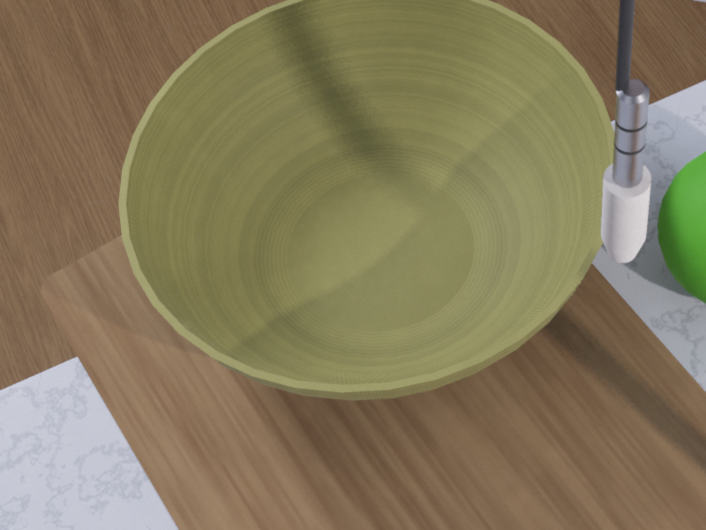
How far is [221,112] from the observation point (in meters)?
0.615

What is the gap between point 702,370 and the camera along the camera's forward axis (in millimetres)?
563

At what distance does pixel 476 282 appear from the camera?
0.591 m

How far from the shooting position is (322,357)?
0.575 metres

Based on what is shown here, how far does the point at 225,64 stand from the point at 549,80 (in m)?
0.138

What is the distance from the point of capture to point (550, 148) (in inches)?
23.34

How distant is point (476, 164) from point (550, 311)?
0.122 meters

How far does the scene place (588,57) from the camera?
57.02 inches

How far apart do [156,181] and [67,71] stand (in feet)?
3.209

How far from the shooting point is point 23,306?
137.0cm

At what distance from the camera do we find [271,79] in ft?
2.044

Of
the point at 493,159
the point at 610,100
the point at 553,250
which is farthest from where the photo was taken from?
the point at 610,100

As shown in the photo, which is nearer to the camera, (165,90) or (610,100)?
(165,90)

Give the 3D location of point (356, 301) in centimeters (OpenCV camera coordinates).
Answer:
(0.2, 1.5, 59.4)

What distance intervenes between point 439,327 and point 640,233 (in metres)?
0.272

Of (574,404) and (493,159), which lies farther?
(493,159)

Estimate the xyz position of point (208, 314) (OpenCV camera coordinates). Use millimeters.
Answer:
(-58, 20, 571)

